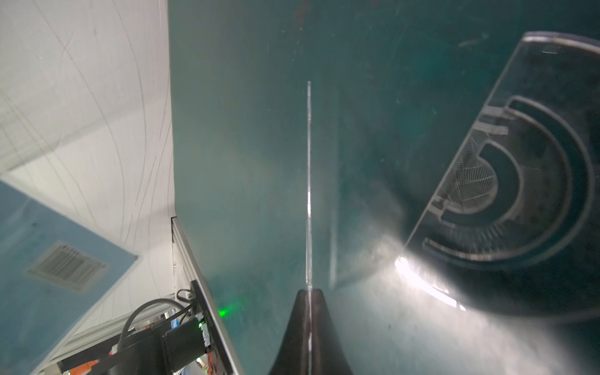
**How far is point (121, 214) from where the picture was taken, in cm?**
Around 51.4 cm.

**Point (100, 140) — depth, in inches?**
Around 16.9 in.

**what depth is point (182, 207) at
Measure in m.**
Around 0.496 m.

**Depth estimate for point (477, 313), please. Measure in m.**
Around 0.088 m.

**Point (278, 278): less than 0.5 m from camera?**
Yes.

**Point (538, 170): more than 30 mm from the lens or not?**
Yes.

